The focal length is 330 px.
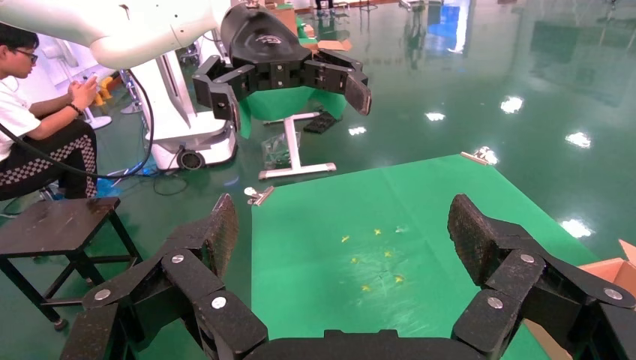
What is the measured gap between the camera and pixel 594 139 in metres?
2.24

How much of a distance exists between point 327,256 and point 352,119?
2.26 meters

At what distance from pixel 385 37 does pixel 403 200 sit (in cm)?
443.2

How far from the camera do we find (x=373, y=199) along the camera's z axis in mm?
727

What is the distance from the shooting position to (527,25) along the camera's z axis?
13.615ft

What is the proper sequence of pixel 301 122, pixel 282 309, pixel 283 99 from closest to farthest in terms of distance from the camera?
pixel 282 309
pixel 283 99
pixel 301 122

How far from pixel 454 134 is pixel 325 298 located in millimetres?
2181

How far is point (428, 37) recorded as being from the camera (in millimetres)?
4545

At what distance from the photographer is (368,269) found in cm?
56.9

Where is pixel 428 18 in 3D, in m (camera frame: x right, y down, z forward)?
(1.506, -2.297, 4.511)

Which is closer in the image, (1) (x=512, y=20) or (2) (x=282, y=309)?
(2) (x=282, y=309)

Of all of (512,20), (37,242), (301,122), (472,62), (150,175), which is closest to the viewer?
(37,242)

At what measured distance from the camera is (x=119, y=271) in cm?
150.8

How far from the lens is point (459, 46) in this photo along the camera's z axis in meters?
4.15

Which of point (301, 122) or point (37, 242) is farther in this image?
point (301, 122)

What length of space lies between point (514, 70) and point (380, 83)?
1.41 m

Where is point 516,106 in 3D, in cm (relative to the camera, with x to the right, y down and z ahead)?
(164.8, -64.5, 272.5)

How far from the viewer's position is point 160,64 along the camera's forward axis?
78.05 inches

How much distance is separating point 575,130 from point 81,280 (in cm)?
323.2

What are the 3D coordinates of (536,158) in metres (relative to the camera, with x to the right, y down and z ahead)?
(1.378, -0.160, 2.065)

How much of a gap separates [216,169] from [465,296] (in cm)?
207.5

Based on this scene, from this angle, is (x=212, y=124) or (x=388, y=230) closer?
(x=388, y=230)

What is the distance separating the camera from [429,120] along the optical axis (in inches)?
103.66
